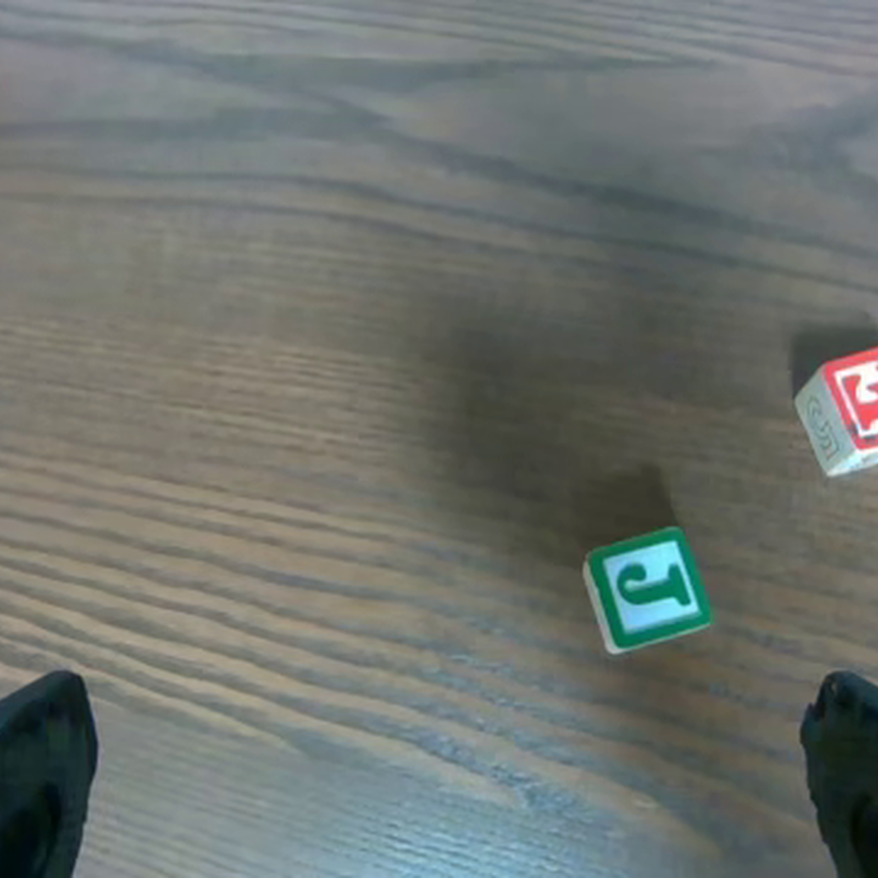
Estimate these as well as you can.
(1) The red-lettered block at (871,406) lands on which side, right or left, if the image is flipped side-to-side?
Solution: left
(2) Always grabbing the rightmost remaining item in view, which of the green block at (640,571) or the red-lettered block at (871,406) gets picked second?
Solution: the green block
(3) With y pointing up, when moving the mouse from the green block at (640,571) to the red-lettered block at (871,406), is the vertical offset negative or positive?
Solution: positive
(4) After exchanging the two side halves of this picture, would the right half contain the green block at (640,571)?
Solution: no
